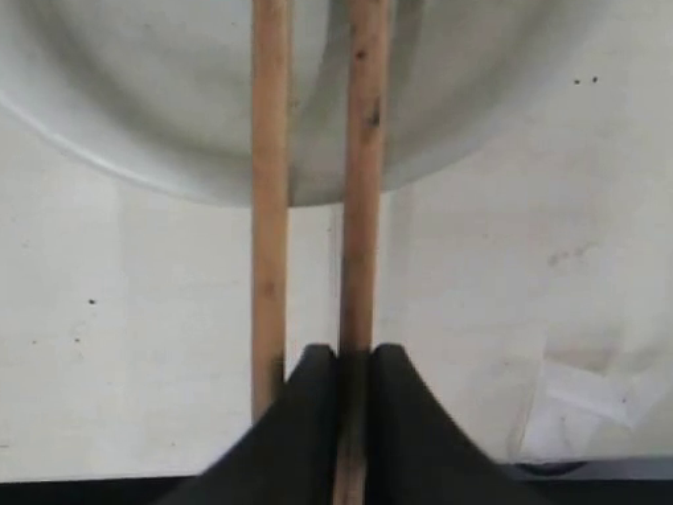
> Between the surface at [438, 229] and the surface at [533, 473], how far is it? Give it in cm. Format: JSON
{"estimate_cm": 8.8}
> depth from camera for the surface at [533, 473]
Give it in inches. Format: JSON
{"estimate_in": 8.2}
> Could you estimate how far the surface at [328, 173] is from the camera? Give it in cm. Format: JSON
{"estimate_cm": 11.6}
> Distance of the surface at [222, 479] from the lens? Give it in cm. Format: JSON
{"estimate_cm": 7.3}
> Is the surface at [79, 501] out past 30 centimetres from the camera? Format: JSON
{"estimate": false}
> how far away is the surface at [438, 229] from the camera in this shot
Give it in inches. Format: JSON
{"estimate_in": 7.0}
